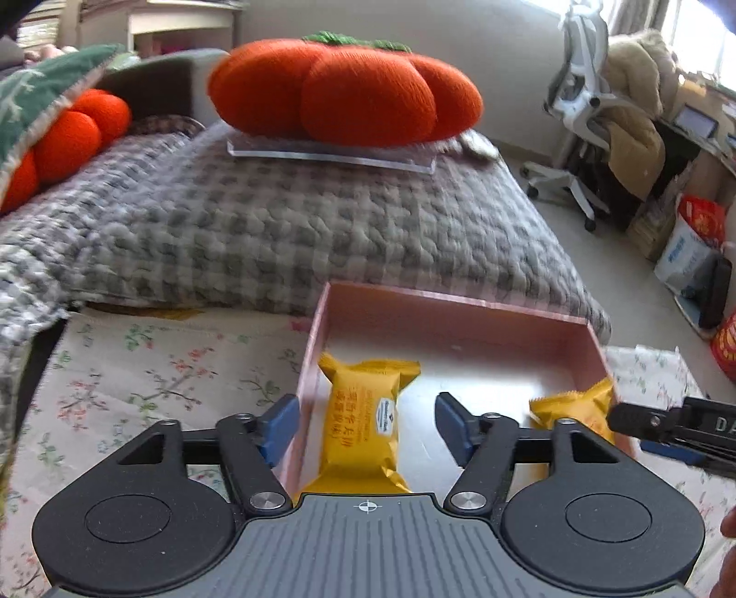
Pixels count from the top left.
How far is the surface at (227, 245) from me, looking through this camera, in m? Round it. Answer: About 0.27 m from the camera.
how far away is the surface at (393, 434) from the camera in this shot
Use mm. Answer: The surface at (393, 434) sits about 192 mm away.
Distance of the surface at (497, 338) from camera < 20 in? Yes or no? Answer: yes
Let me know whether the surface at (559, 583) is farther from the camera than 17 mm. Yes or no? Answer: yes
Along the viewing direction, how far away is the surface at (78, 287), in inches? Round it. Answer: Maybe 9 in.
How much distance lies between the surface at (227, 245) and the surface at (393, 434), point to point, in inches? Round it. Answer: Around 8 in.
